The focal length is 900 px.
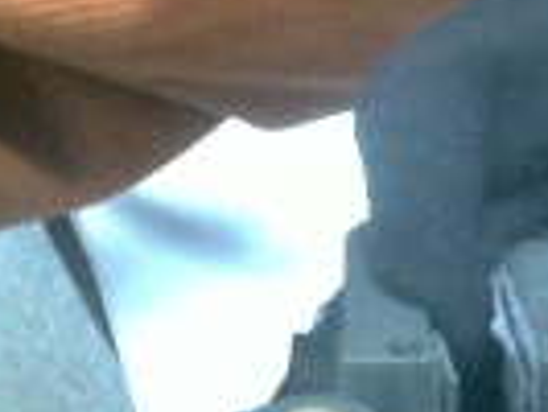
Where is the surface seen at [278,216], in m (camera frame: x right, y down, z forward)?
(0.002, 0.003, 0.266)

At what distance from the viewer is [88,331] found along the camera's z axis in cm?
116.7

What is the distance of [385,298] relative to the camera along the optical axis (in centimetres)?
9.0

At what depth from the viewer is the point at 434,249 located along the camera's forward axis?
9.1cm

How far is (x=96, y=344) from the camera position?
115.1 centimetres

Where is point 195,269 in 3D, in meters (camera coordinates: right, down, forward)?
(-0.021, 0.018, 0.255)

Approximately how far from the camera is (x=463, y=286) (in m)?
0.091

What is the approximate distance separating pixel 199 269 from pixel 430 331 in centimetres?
17.6

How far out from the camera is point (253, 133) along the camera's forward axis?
0.292 m

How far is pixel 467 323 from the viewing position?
0.294ft

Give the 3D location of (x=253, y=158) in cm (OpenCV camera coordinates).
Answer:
(-0.6, -1.5, 28.5)

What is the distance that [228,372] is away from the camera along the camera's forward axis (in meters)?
0.230

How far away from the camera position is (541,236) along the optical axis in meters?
0.104
